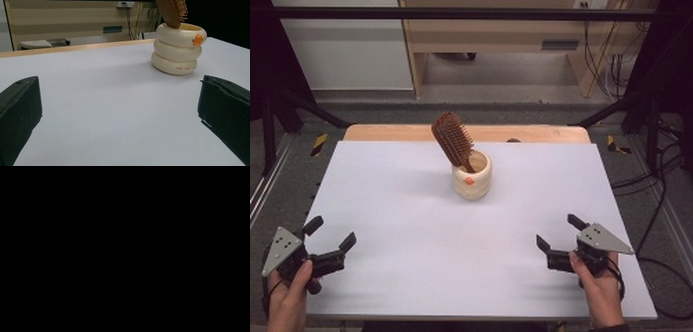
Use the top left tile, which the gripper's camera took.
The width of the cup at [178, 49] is 10.0 cm.
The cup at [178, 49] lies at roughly 34.5 cm from the camera.
